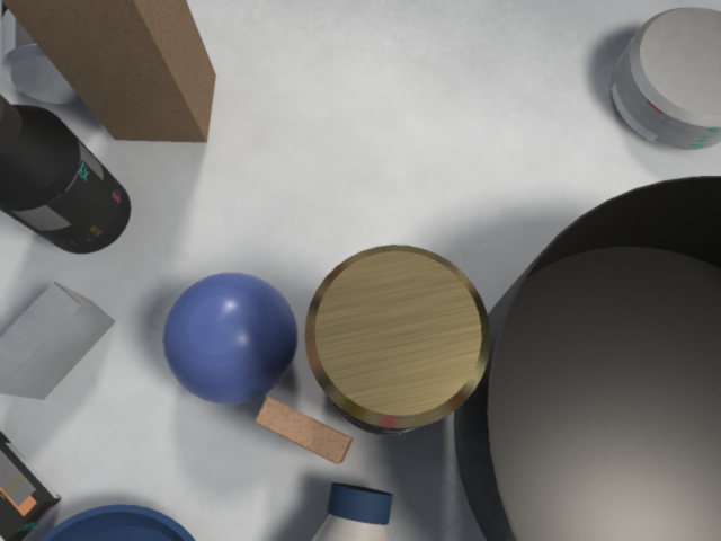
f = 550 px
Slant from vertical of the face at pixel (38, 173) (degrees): 32
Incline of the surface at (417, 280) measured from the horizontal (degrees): 0
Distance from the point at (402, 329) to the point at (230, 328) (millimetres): 93
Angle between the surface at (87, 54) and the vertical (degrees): 0
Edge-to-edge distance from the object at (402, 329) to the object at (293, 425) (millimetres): 6
